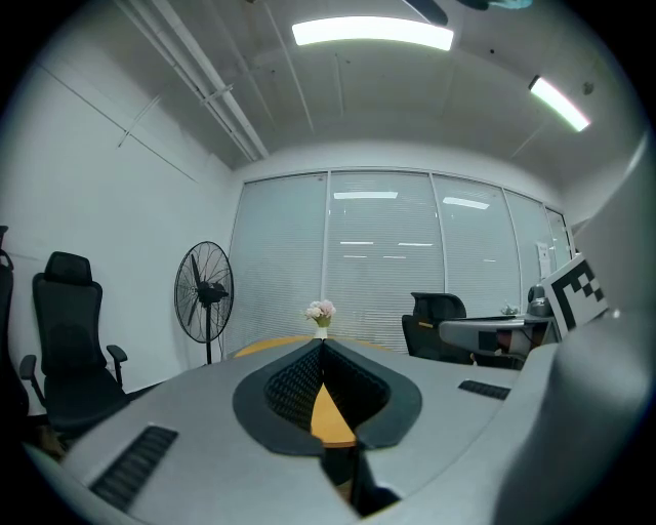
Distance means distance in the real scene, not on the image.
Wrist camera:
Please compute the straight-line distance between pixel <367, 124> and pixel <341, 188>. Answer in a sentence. They're about 1.12 m apart.
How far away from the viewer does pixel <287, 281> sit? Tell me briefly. 1.45 m, roughly.
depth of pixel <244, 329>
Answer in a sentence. The camera is 1.44 m from pixel <244, 329>.
